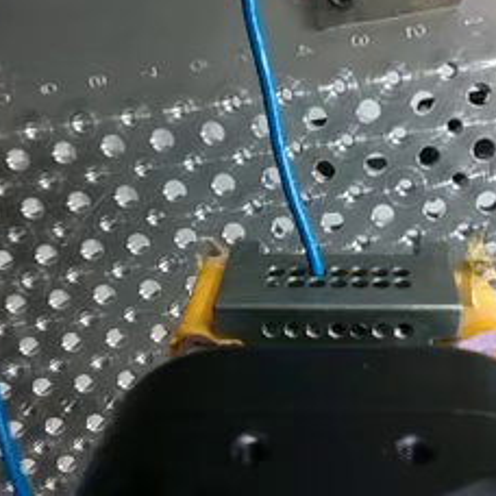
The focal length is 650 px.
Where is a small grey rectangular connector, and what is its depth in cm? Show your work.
Location: (383, 299)
Endpoints: (220, 292), (455, 292)
Size in pixels = 455 − 220 = 235 px
Real size ≈ 4.2 cm
Distance from the camera = focal length × real size ÷ size in pixels = 650 × 4.2 ÷ 235 = 11.6 cm
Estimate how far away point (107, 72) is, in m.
0.246
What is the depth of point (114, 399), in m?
0.291
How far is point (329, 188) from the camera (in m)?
0.251
